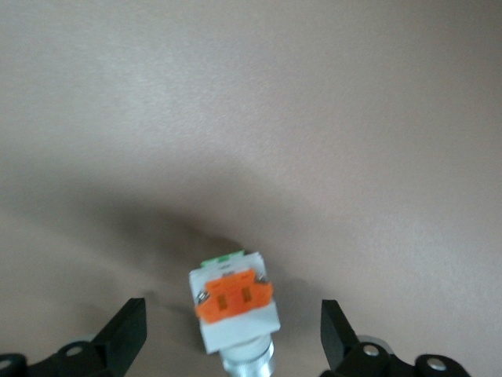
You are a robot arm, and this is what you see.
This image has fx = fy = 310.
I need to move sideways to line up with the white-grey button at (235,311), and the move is 0.2 centimetres to the right.
